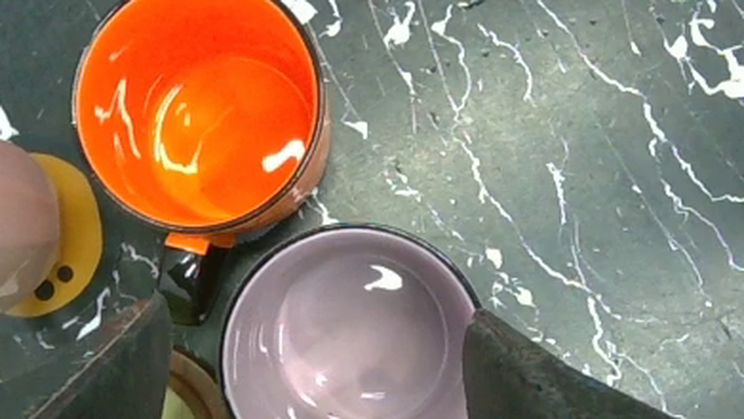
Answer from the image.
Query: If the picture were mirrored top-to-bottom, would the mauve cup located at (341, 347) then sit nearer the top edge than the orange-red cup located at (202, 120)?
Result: Yes.
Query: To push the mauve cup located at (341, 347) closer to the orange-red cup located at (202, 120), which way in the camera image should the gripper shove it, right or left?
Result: Left.
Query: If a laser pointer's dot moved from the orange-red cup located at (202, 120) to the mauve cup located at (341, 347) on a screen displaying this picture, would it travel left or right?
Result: Right.
